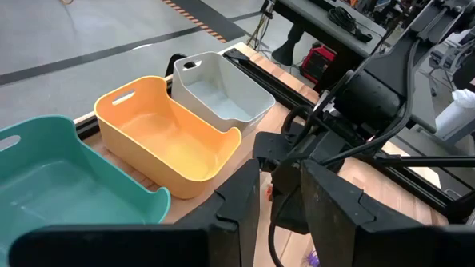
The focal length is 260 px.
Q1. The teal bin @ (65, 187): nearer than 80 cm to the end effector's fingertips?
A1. Yes

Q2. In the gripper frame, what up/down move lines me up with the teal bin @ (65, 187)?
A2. Down 13.9 cm

